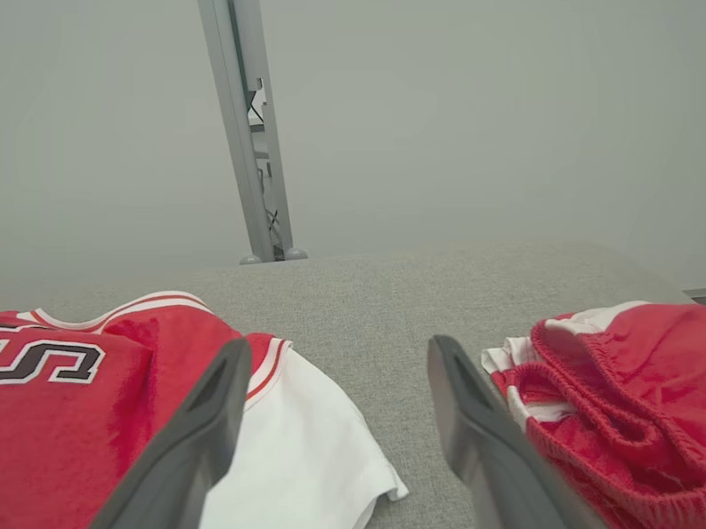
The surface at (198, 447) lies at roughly 7 centimeters from the camera.
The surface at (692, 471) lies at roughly 17 centimeters from the camera.
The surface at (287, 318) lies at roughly 34 centimeters from the camera.
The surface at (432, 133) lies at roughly 70 centimeters from the camera.
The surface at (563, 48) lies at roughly 66 centimeters from the camera.
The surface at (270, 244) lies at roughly 76 centimeters from the camera.
